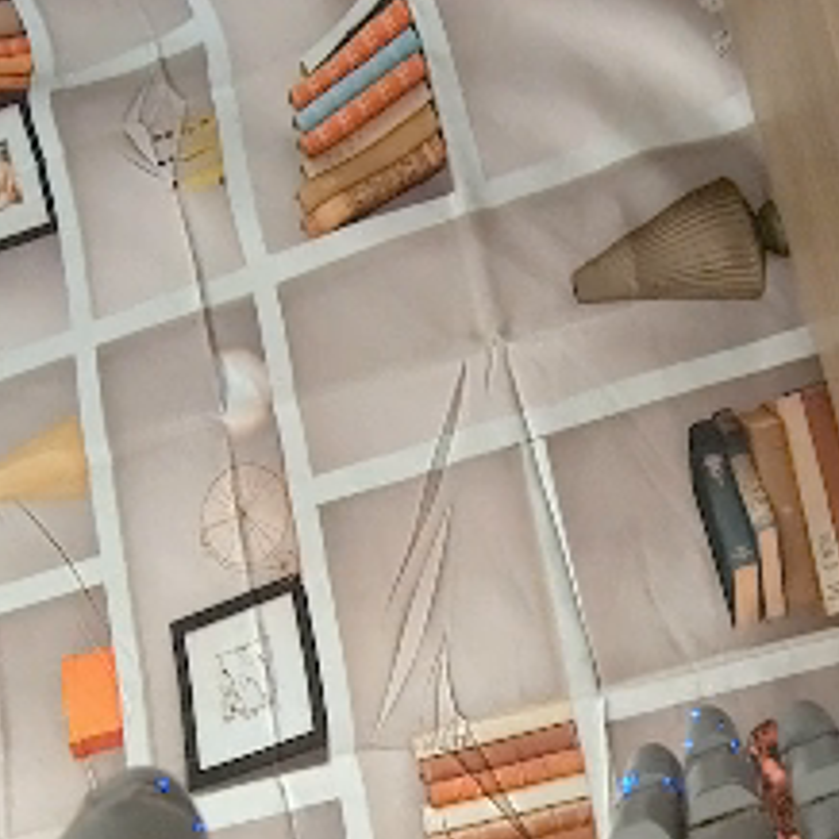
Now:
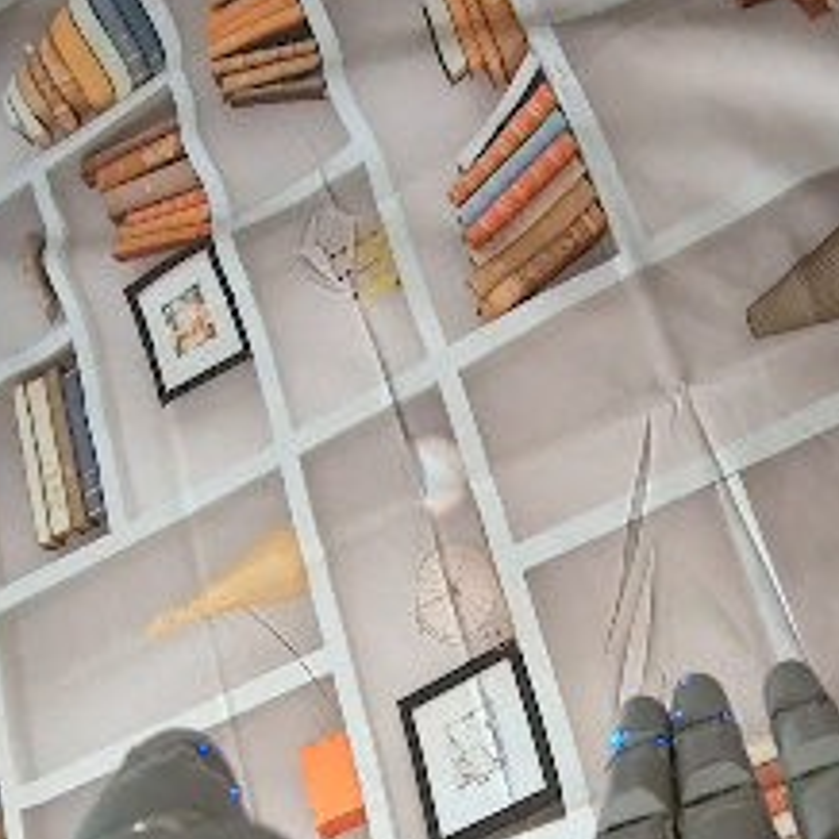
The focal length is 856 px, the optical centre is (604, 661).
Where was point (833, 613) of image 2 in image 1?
[617, 591]
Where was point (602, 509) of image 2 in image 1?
[405, 453]
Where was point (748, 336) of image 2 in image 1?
[570, 300]
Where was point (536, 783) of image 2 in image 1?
[304, 724]
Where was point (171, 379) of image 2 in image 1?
out of view
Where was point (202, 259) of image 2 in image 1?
[13, 115]
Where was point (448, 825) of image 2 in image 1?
[208, 758]
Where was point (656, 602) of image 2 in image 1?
[446, 556]
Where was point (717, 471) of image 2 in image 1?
[524, 432]
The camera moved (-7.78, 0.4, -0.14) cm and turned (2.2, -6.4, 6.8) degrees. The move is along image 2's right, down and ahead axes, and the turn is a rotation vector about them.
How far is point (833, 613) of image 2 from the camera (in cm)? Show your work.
Match in image 1: (617, 591)
Lens distortion: small
With the camera's turn undone = (617, 591) rotated by (-2.2, 6.4, -6.8) degrees = (706, 617)
Disparity in x = 706 − 833 = -127 px
Pixels from centre = 706 − 604 = 102 px
Depth = (focal length × move right − pixels from centre × move ahead) ÷ disparity = (856 × (-7.78) − 102 × (-0.14)) ÷ (-127) = (-6659.68 − (-14.28)) ÷ (-127) = -6645.4 ÷ (-127) = 52.3 cm
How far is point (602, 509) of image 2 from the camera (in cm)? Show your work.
Match in image 1: (405, 453)
Lens distortion: small, but non-square pixels can throw off triangulation
Estimated depth ≈ 57.1 cm
